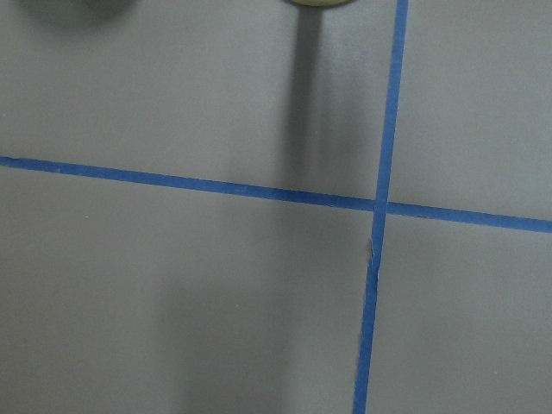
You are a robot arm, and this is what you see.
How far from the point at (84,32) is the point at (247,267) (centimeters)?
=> 26.8
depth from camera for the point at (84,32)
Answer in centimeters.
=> 37.4
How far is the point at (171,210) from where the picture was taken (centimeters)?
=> 35.0
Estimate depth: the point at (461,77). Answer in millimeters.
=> 346
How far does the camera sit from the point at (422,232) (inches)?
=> 13.1
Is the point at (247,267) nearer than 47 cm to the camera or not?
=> Yes.
